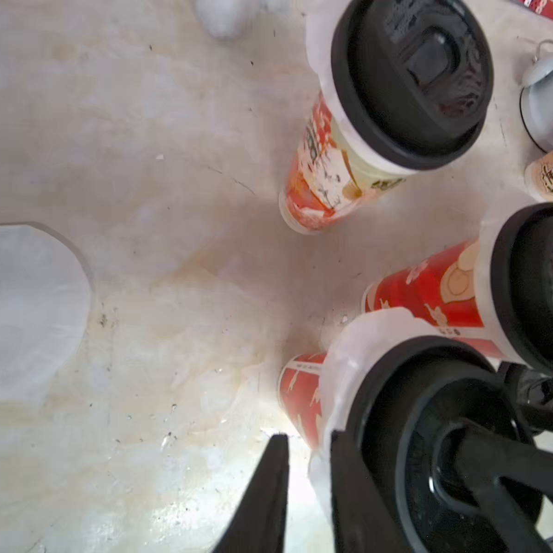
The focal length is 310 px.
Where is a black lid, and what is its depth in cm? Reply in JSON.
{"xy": [412, 66], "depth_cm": 14.2}
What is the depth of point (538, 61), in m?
0.437
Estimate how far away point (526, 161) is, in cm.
44.9
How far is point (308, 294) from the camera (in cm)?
30.4
